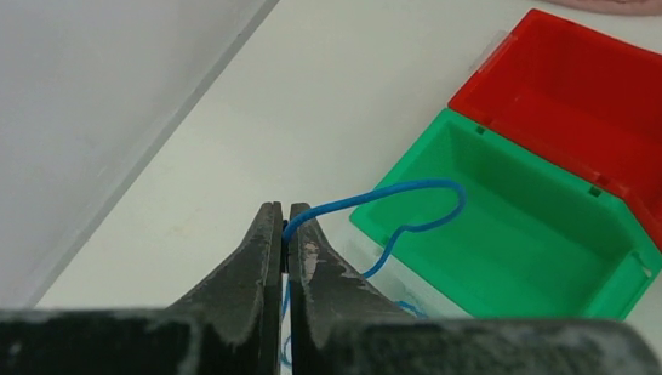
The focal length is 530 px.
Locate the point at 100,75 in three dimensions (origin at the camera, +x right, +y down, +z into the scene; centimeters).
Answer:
(-23.2, -11.2, 50.2)

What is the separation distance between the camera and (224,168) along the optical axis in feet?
1.787

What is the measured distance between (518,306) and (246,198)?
262mm

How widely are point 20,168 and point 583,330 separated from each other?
21.03 inches

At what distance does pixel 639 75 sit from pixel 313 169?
283 millimetres

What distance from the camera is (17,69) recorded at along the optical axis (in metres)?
0.430

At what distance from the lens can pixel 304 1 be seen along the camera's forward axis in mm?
625

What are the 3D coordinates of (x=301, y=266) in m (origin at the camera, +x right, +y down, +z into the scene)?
(-0.006, 0.014, 0.098)

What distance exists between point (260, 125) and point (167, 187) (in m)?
0.119

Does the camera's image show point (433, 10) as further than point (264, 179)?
Yes

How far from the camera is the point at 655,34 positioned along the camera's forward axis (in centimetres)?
49.0

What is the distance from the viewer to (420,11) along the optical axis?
573 mm

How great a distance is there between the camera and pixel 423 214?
463mm

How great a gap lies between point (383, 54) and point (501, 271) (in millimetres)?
258

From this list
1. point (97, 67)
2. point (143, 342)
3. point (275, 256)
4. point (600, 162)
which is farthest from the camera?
point (97, 67)

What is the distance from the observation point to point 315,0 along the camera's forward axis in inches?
24.47

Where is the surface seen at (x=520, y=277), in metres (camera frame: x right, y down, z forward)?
(0.146, 0.069, 0.423)

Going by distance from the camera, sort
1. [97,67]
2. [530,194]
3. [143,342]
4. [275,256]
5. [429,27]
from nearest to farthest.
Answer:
[143,342] → [275,256] → [530,194] → [97,67] → [429,27]

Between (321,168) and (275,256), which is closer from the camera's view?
(275,256)

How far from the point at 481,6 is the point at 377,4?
0.377 feet

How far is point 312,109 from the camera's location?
1.806ft

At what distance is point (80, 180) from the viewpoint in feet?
1.752

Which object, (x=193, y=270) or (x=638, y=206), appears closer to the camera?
(x=638, y=206)
